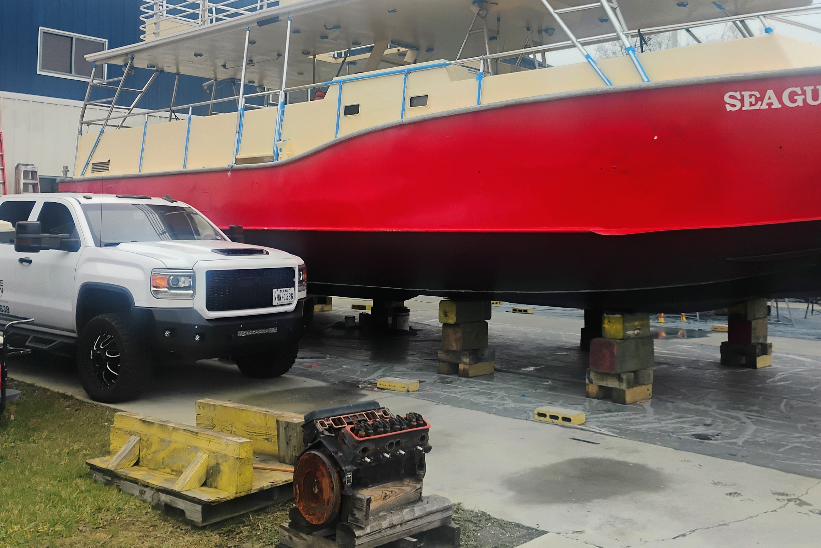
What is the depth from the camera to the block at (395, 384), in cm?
911.7
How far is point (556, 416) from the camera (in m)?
7.562
